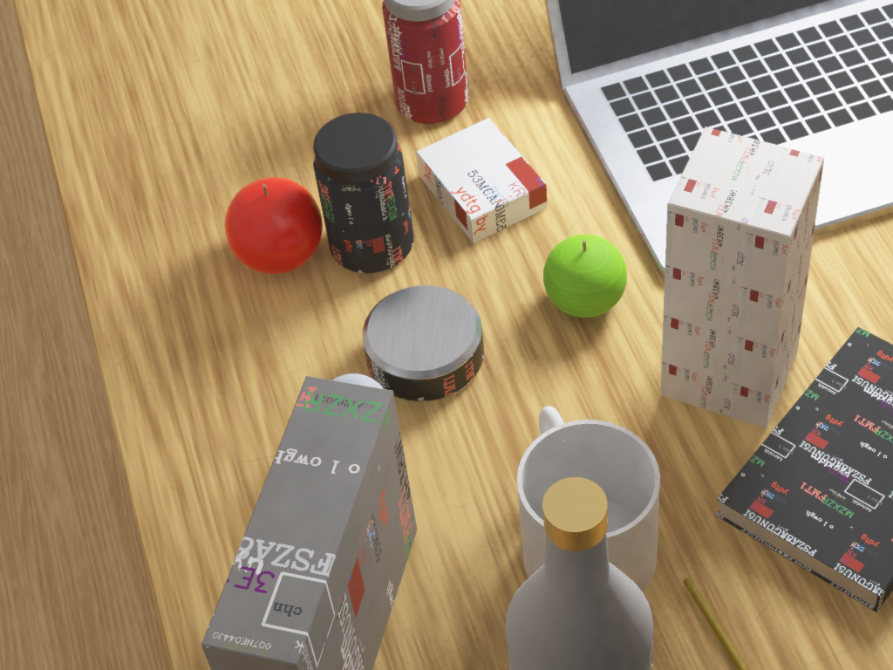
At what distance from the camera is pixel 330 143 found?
1.20 m

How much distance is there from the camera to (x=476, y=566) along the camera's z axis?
3.649 ft

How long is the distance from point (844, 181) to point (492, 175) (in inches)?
10.50

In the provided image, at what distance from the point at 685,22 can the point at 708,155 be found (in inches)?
13.76

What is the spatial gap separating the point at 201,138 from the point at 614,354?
0.40m

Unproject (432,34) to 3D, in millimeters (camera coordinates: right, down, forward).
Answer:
(-10, -229, 1288)

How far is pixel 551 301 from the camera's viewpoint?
4.087 ft

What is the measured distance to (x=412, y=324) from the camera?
119.7cm

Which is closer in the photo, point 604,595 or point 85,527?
point 604,595

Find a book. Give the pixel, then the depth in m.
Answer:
(828,476), 1.110 m

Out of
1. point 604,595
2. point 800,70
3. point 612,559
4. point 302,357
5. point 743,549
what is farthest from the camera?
point 800,70

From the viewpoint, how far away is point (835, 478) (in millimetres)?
1109

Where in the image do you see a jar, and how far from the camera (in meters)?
[363,192], 1.199 meters

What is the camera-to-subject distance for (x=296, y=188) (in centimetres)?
125.2

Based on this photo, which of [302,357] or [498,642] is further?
[302,357]

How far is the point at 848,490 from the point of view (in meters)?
1.10

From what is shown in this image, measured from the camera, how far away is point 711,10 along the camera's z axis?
1.37 metres

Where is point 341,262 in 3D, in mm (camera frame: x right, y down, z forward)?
(-79, -55, 1271)
